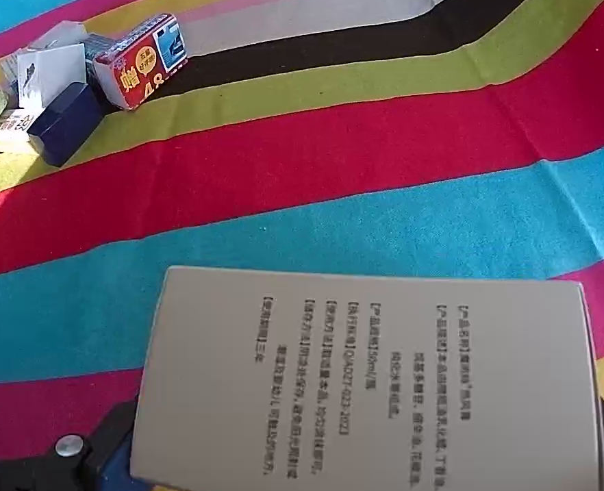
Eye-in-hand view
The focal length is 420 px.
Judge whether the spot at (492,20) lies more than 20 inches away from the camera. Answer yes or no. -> no
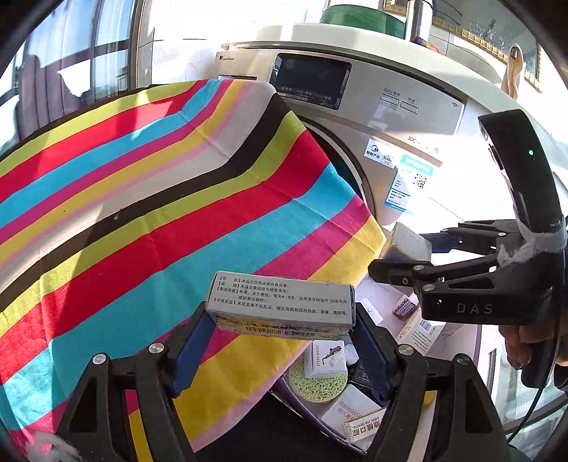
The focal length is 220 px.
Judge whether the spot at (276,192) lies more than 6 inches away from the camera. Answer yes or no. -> yes
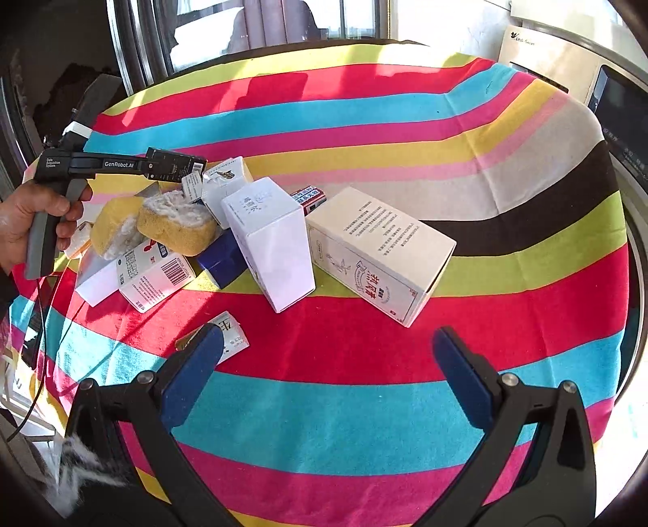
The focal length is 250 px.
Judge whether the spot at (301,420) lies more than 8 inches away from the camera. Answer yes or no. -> no
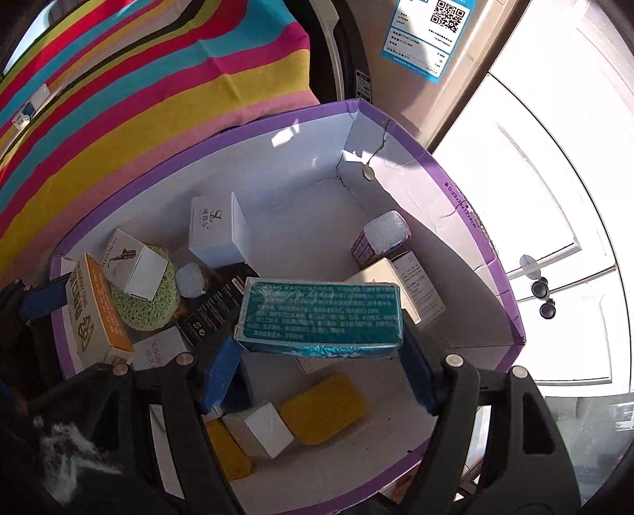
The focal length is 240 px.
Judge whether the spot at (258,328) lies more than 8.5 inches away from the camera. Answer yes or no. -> no
